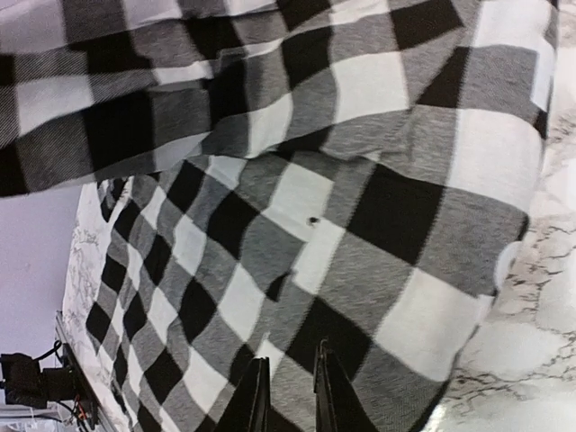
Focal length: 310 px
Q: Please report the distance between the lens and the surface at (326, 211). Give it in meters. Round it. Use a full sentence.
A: The photo places the surface at (326, 211) at a depth of 0.15 m.
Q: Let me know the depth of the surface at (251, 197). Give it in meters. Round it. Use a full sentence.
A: The surface at (251, 197) has a depth from the camera of 0.21 m.
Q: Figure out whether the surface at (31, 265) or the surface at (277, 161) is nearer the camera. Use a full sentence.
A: In the depth comparison of the surface at (277, 161) and the surface at (31, 265), the closer one is the surface at (277, 161).
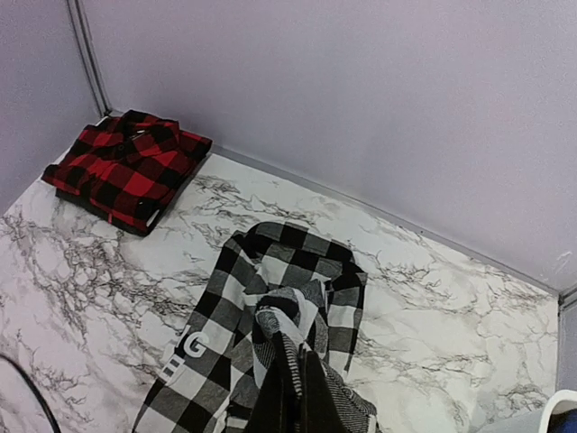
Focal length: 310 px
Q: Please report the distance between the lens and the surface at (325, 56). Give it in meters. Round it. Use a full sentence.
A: The photo places the surface at (325, 56) at a depth of 0.39 m.
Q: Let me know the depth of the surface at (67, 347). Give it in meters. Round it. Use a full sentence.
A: The surface at (67, 347) has a depth from the camera of 0.35 m.
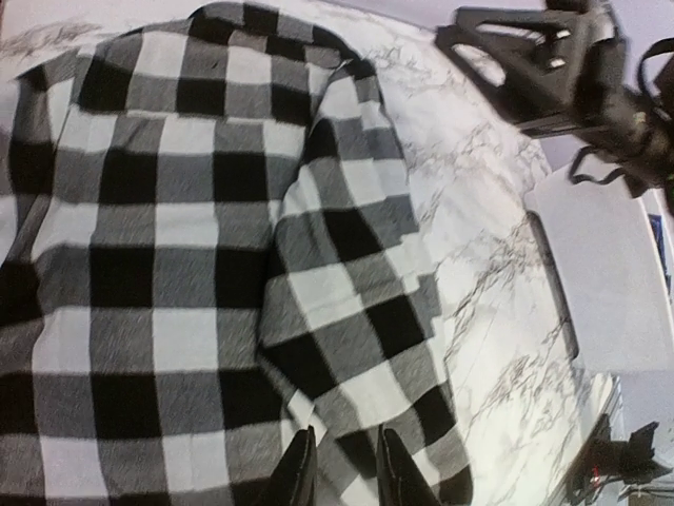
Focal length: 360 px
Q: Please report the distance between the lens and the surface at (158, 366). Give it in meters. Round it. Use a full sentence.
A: The photo places the surface at (158, 366) at a depth of 0.18 m.
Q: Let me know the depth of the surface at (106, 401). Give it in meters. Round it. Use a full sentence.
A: The surface at (106, 401) has a depth from the camera of 0.16 m.
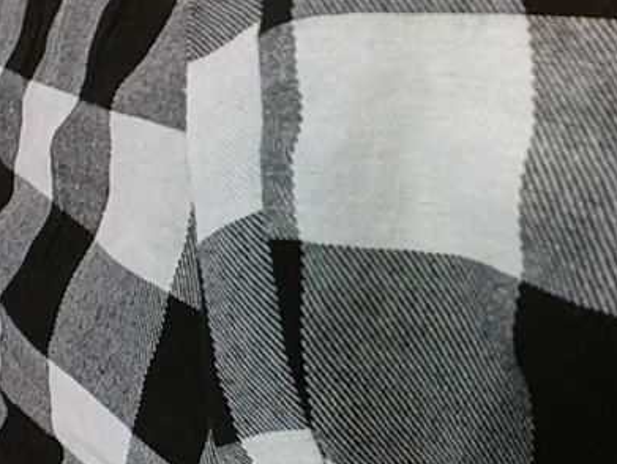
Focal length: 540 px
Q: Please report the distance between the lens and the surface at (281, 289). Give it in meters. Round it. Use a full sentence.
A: The photo places the surface at (281, 289) at a depth of 0.09 m.
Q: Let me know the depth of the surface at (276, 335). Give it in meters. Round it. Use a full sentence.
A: The surface at (276, 335) has a depth from the camera of 0.09 m.
